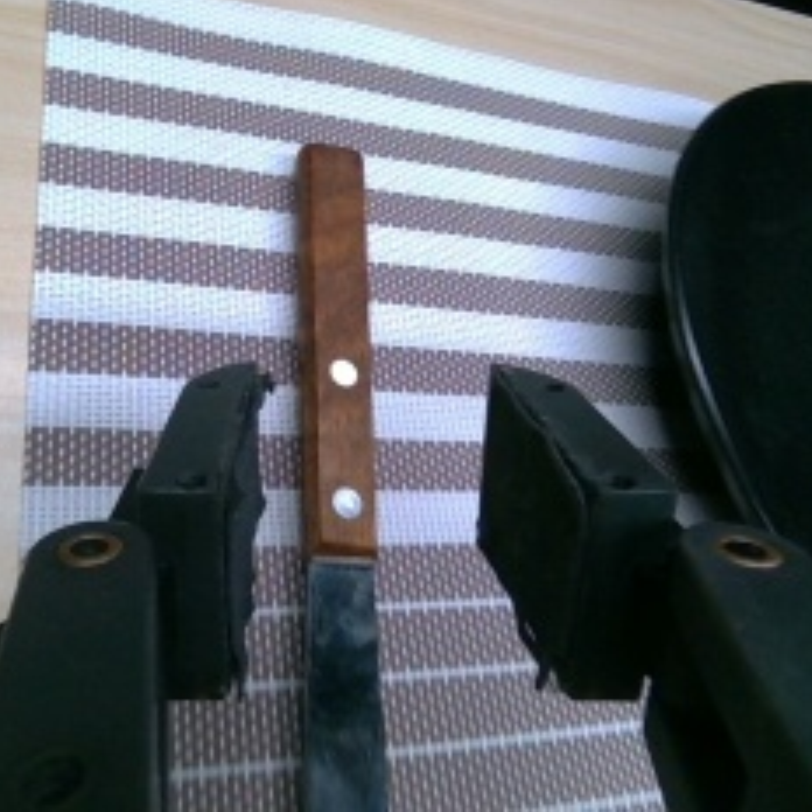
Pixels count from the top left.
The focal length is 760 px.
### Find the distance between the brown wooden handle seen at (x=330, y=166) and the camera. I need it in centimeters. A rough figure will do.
18 centimeters

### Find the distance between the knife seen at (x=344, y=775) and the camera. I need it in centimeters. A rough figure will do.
12 centimeters

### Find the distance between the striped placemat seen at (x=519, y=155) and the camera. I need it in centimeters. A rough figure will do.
21 centimeters

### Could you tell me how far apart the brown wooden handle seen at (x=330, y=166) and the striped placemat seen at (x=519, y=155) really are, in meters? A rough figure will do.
0.07 meters

